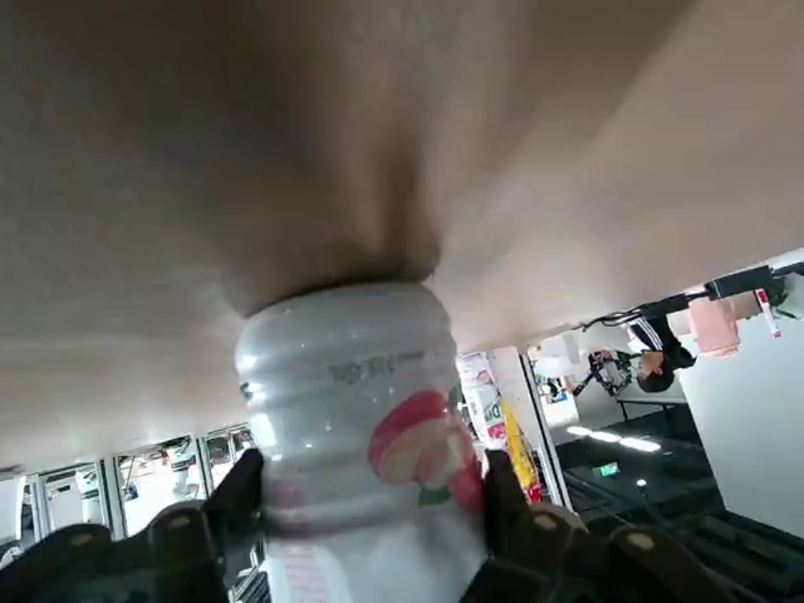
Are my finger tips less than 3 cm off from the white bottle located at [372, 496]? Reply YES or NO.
NO

